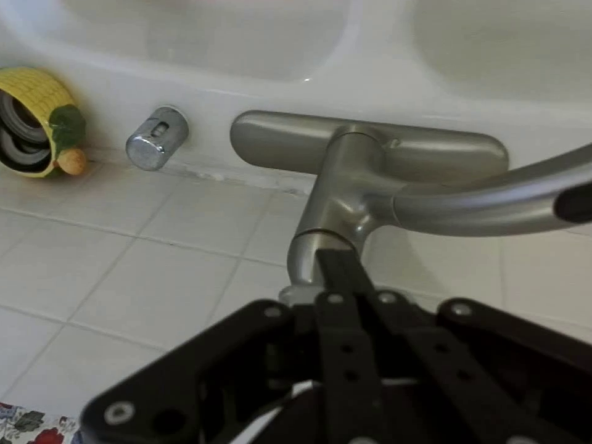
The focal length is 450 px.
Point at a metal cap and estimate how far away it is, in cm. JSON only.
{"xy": [158, 139], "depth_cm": 43.8}
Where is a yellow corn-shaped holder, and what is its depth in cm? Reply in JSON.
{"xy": [22, 92], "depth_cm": 44.9}
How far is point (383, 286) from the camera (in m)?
0.381
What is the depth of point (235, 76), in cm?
43.9
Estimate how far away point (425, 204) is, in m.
0.264
